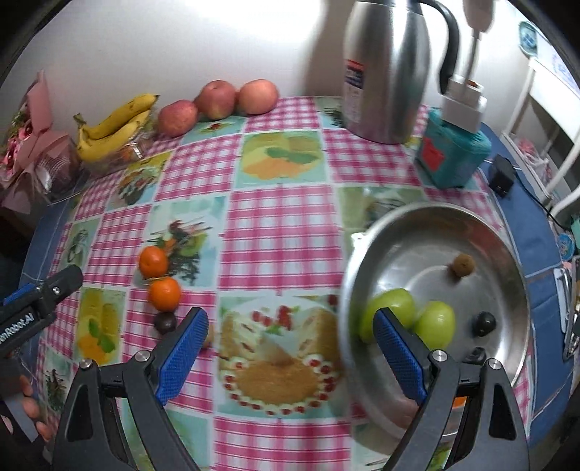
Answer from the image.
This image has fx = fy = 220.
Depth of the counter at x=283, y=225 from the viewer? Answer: 231 mm
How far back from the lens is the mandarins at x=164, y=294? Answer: 178 mm
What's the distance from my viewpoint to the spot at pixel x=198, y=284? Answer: 211 mm
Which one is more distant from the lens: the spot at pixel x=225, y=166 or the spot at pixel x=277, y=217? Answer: The spot at pixel x=225, y=166
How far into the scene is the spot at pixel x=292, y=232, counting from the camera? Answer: 226 mm
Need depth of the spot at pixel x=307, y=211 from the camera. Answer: 236 mm
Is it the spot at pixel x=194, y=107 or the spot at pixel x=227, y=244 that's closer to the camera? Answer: The spot at pixel x=227, y=244
